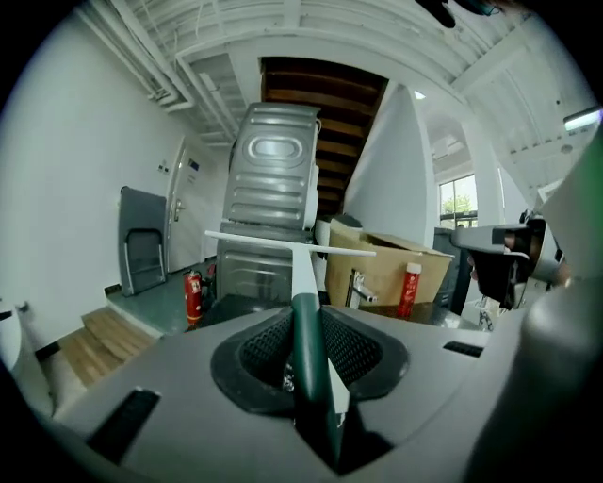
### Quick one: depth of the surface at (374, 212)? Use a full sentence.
In camera coordinates, the surface at (374, 212) has a depth of 1473 mm.

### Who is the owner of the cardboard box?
The photo does not reveal this.

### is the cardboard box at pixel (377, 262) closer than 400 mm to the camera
no

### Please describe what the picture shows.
A wide-angle view of an indoor space shows a T-shaped object with a dark green shaft in the foreground, with large grey ribbed containers, a cardboard box and the underside of a staircase behind it.

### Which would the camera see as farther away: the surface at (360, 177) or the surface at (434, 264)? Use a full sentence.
Of the surface at (360, 177) and the surface at (434, 264), the camera is farther from the surface at (360, 177).

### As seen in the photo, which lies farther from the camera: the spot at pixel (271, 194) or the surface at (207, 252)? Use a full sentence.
Between the spot at pixel (271, 194) and the surface at (207, 252), the greater distance from the camera belongs to the surface at (207, 252).

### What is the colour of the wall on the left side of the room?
White

